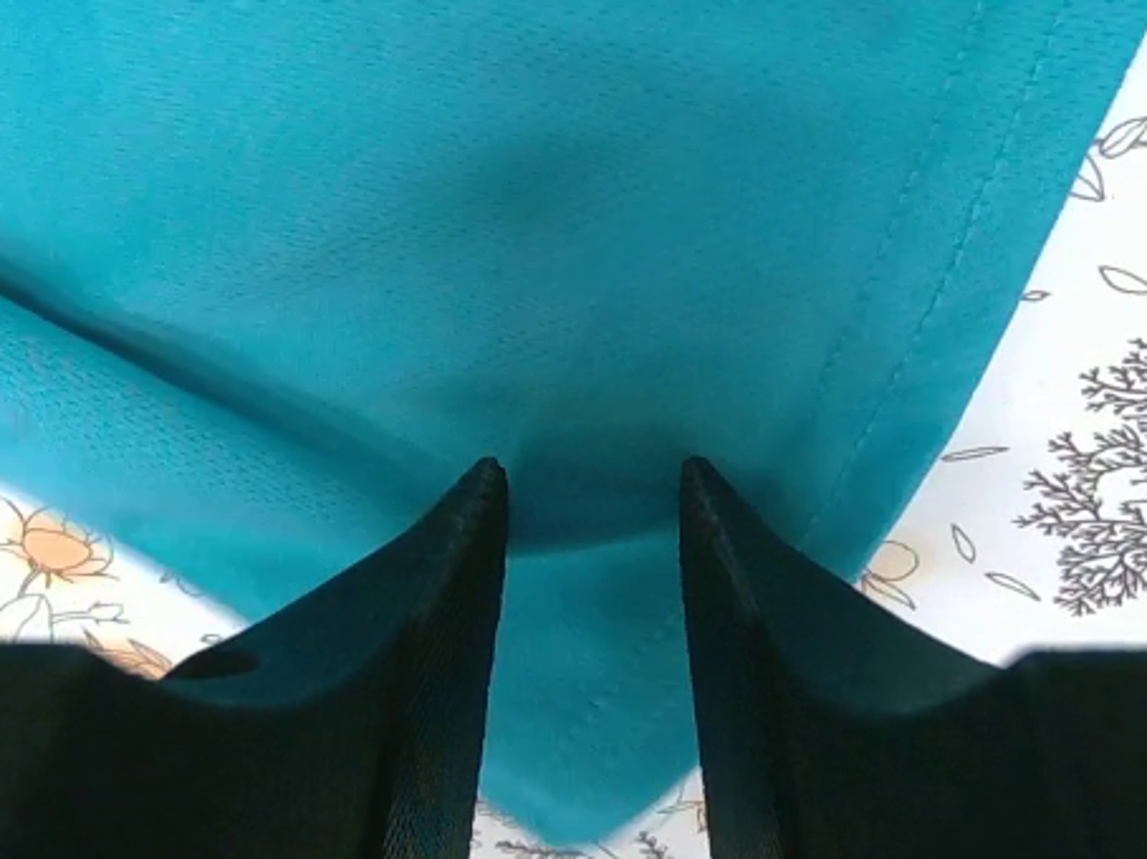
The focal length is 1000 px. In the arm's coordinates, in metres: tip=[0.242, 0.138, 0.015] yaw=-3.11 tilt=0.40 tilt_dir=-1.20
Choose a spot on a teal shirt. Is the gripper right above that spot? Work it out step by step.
Teal shirt: pixel (309, 125)
Spot straight below the gripper: (593, 467)
Gap right in the image ≈ -0.037 m
Gap up in the image ≈ 0.052 m
Image right, in the arm's axes = (cos(yaw), sin(yaw)) = (cos(-3.11), sin(-3.11)) = (-1.000, -0.032)
Image up, in the arm's axes = (-sin(yaw), cos(yaw)) = (0.032, -1.000)
Move = gap right × image right + gap up × image up = -0.037 × (-1.000, -0.032) + 0.052 × (0.032, -1.000) = (0.039, -0.051) m
New position = tip + move = (0.242, 0.138) + (0.039, -0.051) = (0.281, 0.087) m
Distance to move = √(0.039² + (-0.051)²) = 0.064 m
Lined up (within 0.02 m)? 0.064 ≥ 0.02, so no
